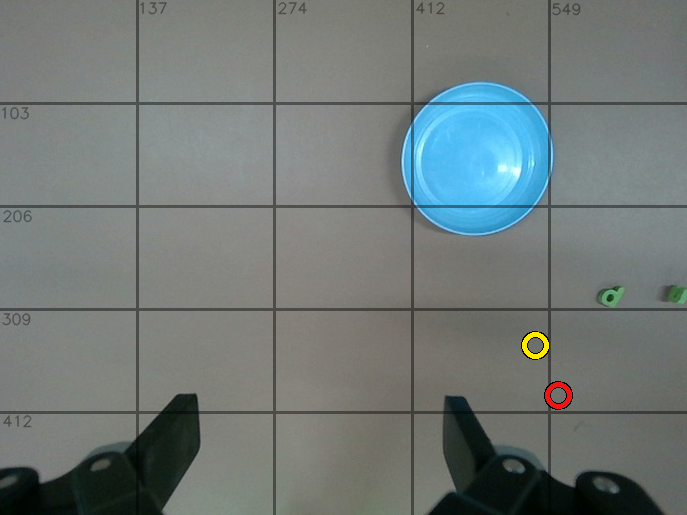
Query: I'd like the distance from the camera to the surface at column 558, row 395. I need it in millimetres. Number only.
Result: 626
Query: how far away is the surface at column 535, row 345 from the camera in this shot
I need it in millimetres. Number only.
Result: 615
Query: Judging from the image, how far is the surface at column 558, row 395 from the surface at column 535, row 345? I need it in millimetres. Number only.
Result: 88
